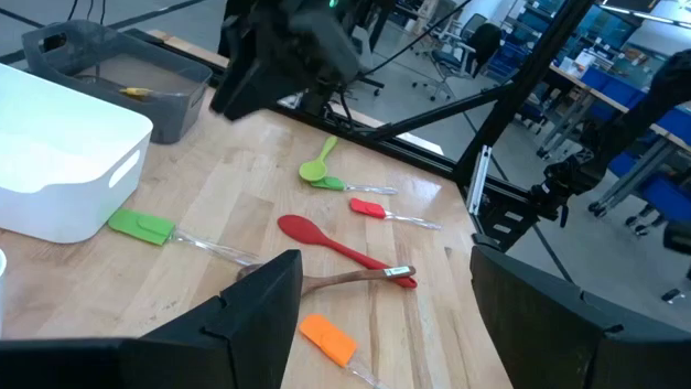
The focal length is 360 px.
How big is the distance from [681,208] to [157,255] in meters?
3.960

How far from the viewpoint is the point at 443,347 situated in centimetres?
40.9

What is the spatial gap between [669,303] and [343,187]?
335.2cm

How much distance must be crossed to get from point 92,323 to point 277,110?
0.511 meters

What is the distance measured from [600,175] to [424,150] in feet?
1.243

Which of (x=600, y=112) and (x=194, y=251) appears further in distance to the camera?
(x=600, y=112)

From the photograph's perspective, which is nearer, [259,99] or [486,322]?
[486,322]

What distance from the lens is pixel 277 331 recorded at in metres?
0.082

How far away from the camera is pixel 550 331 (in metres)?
0.069

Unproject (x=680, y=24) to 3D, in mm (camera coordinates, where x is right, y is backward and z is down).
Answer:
(3367, -3529, -1706)

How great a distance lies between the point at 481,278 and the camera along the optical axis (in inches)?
3.86

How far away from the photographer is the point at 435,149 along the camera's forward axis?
2.893ft

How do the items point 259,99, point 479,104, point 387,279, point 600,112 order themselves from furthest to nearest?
point 600,112 > point 479,104 > point 387,279 > point 259,99

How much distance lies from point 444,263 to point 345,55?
37.5 centimetres

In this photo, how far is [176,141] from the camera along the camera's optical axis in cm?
51.4

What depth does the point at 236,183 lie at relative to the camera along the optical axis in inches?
19.45

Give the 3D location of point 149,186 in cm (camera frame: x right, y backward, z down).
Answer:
(-23.4, -42.7, -0.9)

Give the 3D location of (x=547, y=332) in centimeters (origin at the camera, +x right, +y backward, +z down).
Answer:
(4.0, -6.9, 2.7)

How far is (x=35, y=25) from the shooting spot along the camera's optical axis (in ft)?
7.769

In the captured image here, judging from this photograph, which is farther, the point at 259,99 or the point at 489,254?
the point at 259,99

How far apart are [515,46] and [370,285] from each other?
4.951 metres

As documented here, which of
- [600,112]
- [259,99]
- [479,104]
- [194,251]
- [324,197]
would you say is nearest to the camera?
[259,99]

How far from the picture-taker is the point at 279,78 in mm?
298
